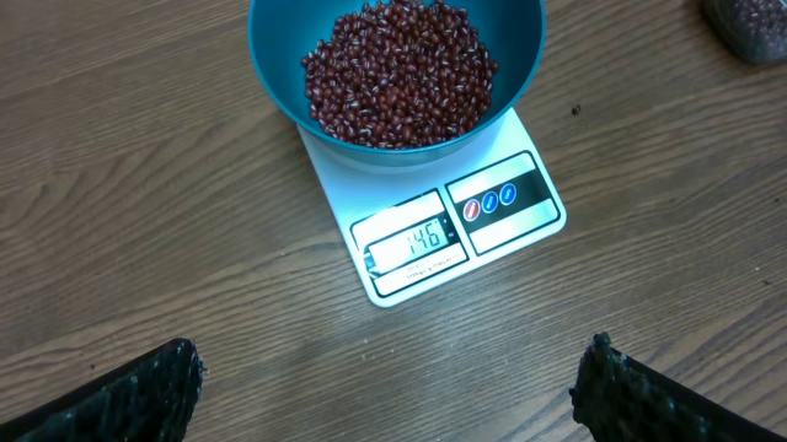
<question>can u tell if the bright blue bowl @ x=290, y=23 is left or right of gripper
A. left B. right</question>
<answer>A</answer>
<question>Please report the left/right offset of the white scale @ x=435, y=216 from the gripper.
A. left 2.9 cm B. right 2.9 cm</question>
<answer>B</answer>
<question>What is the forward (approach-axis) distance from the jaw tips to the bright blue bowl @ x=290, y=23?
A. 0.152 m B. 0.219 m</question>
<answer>B</answer>
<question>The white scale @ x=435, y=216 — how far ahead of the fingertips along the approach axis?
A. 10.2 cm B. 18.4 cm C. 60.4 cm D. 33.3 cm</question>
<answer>B</answer>
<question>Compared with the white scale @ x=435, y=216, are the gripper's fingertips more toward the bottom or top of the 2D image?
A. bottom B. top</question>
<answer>A</answer>
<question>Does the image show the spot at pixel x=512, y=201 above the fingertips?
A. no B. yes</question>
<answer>B</answer>
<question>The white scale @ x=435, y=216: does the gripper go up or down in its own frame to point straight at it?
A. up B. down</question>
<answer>B</answer>
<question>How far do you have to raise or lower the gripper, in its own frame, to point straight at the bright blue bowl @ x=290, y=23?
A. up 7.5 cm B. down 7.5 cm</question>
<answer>A</answer>
